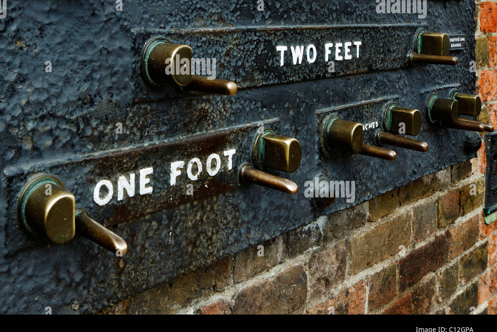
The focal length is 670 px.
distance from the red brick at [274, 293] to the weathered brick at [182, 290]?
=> 7 inches
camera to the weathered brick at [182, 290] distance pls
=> 38 inches
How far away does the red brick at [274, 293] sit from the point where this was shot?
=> 42 inches
